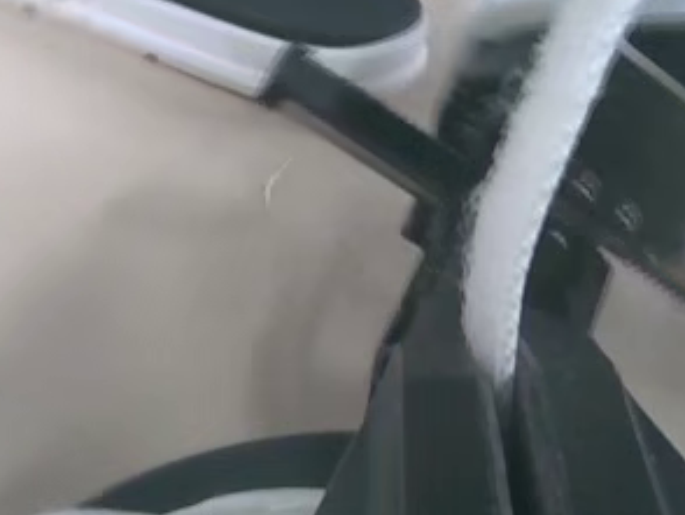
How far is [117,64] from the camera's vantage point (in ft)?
1.171

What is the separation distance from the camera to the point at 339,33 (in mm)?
313

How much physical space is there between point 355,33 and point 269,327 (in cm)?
12.1

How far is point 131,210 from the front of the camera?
0.279 metres

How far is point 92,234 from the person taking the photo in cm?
26.5

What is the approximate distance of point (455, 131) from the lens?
0.603ft

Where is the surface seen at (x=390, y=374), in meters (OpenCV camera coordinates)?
(0.004, 0.009, 0.073)

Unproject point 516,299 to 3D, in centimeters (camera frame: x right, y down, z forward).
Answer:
(1.5, 0.4, 7.8)

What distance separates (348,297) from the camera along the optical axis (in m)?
0.257

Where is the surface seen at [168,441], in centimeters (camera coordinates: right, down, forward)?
(-3.8, 4.1, 20.7)

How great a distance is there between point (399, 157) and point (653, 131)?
0.051m

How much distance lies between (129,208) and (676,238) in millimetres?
174

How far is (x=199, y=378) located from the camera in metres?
0.225

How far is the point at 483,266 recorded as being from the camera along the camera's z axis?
7.9 centimetres

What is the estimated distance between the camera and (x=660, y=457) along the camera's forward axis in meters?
0.066

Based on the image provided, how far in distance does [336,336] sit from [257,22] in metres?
0.122

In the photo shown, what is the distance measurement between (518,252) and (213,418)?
0.486 ft
